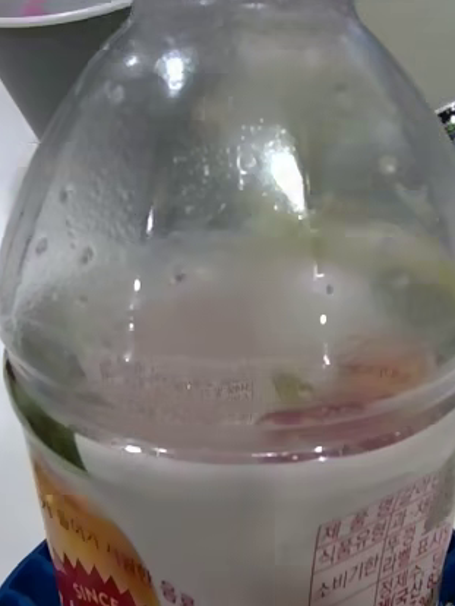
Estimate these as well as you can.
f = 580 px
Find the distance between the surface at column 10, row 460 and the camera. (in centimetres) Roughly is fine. 42 cm
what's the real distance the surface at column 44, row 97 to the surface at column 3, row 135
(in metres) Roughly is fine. 0.37 m
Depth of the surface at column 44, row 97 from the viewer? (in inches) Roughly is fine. 15 in
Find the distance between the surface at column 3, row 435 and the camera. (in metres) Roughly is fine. 0.43 m
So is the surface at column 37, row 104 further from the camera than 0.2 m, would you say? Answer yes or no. Yes
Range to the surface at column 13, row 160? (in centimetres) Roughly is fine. 67 cm
